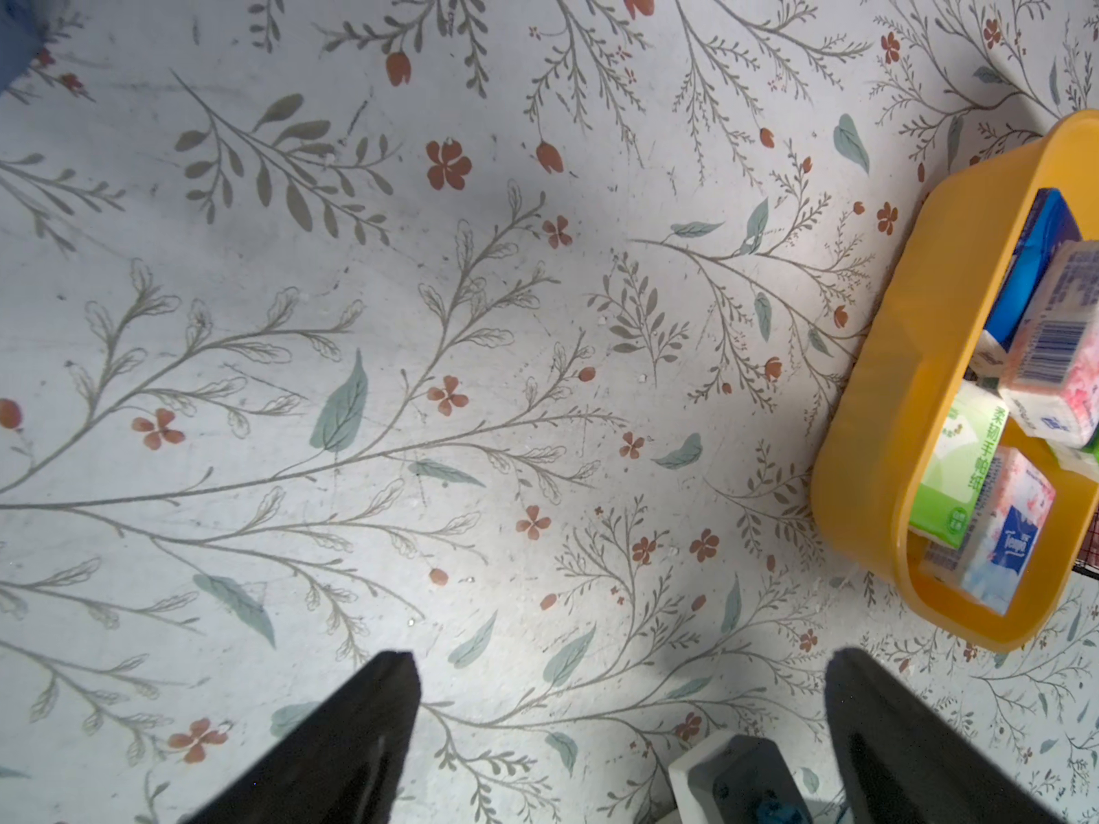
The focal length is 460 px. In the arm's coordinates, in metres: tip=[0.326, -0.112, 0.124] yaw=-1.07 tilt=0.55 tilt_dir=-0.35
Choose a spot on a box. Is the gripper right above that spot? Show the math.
Box: pixel (1084, 316)
Spot straight below the gripper: (504, 512)
Offset right in the image ~ 0.233 m
Offset up in the image ~ 0.075 m
Image right, in the arm's axes = (cos(yaw), sin(yaw)) = (cos(-1.07), sin(-1.07)) = (0.480, -0.877)
Image up, in the arm's axes = (-sin(yaw), cos(yaw)) = (0.877, 0.480)
Move = offset right * image right + offset up * image up = 0.233 * (0.480, -0.877) + 0.075 * (0.877, 0.480) = (0.178, -0.168) m
Target = tip + move = (0.326, -0.112) + (0.178, -0.168) = (0.504, -0.280) m
Length of the move = sqrt(0.178**2 + (-0.168)**2) = 0.245 m
Lined up (within 0.02 m)? 0.245 >= 0.02, so no
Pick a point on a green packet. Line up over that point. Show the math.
Green packet: pixel (979, 413)
Spot straight below the gripper: (504, 512)
Offset right in the image ~ 0.207 m
Offset up in the image ~ 0.035 m
Image right, in the arm's axes = (cos(yaw), sin(yaw)) = (cos(-1.07), sin(-1.07)) = (0.480, -0.877)
Image up, in the arm's axes = (-sin(yaw), cos(yaw)) = (0.877, 0.480)
Move = offset right * image right + offset up * image up = 0.207 * (0.480, -0.877) + 0.035 * (0.877, 0.480) = (0.130, -0.165) m
Target = tip + move = (0.326, -0.112) + (0.130, -0.165) = (0.456, -0.277) m
Length of the move = sqrt(0.130**2 + (-0.165)**2) = 0.210 m
Already lined up (within 0.02 m)? 0.210 >= 0.02, so no
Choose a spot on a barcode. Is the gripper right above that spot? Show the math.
Barcode: pixel (1047, 358)
Spot straight below the gripper: (504, 512)
Offset right in the image ~ 0.221 m
Offset up in the image ~ 0.059 m
Image right, in the arm's axes = (cos(yaw), sin(yaw)) = (cos(-1.07), sin(-1.07)) = (0.480, -0.877)
Image up, in the arm's axes = (-sin(yaw), cos(yaw)) = (0.877, 0.480)
Move = offset right * image right + offset up * image up = 0.221 * (0.480, -0.877) + 0.059 * (0.877, 0.480) = (0.158, -0.165) m
Target = tip + move = (0.326, -0.112) + (0.158, -0.165) = (0.484, -0.277) m
Length of the move = sqrt(0.158**2 + (-0.165)**2) = 0.228 m
Lined up (within 0.02 m)? 0.228 >= 0.02, so no
